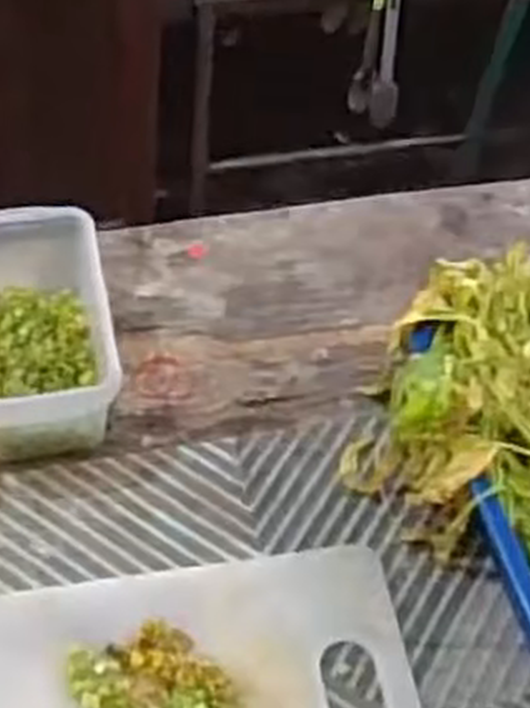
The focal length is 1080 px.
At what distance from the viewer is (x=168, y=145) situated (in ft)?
5.503

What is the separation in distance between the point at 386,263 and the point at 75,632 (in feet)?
1.181

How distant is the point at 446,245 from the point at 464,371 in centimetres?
20.4

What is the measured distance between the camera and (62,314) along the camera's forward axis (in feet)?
2.529

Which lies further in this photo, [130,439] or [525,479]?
[130,439]

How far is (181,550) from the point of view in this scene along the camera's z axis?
0.691 meters

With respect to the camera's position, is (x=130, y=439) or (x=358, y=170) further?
(x=358, y=170)

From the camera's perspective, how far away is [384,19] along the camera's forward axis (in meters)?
1.446

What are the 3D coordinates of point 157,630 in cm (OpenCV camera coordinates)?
(-6.6, 16.7, 66.1)

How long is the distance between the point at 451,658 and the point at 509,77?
1229mm

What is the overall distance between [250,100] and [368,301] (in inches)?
46.37

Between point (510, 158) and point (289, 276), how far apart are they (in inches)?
41.82

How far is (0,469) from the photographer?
0.720 m

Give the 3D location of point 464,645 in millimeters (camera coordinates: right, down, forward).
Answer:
(119, 176, 684)

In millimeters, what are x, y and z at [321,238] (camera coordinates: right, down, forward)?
(42, -90, 836)

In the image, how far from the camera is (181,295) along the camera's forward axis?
2.655 ft

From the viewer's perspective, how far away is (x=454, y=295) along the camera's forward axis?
0.700 meters

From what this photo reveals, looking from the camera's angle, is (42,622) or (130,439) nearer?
(42,622)

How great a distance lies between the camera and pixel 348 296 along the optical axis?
0.820 m

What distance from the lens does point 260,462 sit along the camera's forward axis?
2.411ft

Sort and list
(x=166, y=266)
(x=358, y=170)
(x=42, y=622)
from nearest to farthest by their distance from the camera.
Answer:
(x=42, y=622), (x=166, y=266), (x=358, y=170)

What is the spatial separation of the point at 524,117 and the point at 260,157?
19.03 inches

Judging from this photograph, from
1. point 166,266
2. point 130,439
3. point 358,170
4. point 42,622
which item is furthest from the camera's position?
point 358,170
